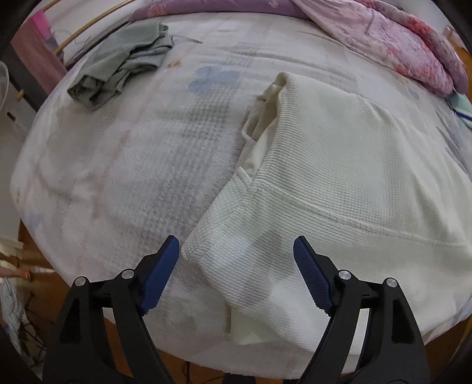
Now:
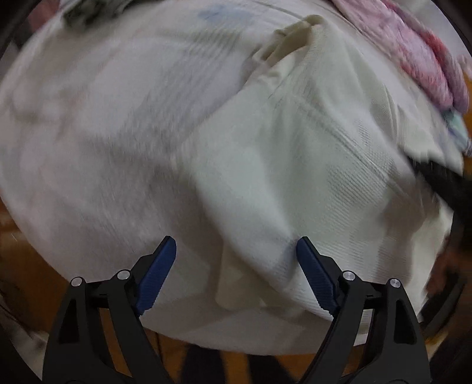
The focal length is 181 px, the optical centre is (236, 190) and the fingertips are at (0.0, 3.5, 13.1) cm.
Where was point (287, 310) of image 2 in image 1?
[289, 347]
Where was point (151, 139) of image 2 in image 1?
[170, 224]
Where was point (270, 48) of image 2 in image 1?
[253, 120]
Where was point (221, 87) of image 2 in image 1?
[218, 169]
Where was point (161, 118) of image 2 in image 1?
[175, 206]
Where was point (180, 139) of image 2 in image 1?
[192, 225]
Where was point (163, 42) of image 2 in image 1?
[164, 126]
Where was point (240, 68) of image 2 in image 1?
[233, 144]
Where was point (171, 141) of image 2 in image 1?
[185, 226]
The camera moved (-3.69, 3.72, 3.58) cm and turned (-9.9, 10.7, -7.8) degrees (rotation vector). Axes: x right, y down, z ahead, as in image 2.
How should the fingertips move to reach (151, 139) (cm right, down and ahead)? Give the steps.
Same point in image 1: (170, 224)
Lens distortion: too large to triangulate
Estimated depth ≈ 14.0 cm
Right of the camera ≈ -7.4 cm
Down from the camera ≈ -4.4 cm
Offset = (right, down, depth) - fingertips = (-7.4, -4.4, 14.0) - (0.0, 3.5, 13.1) = (-7.4, -7.9, 0.9) cm
Is that point where the fingertips would close? no
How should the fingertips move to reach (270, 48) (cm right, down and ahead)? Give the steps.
Same point in image 1: (253, 120)
Lens distortion: too large to triangulate
Estimated depth ≈ 17.4 cm
Right of the camera ≈ 4.2 cm
Down from the camera ≈ -17.9 cm
Offset = (right, down, depth) - fingertips = (4.2, -17.9, 17.4) - (0.0, 3.5, 13.1) = (4.2, -21.4, 4.3) cm
Is that point where the fingertips would close? no
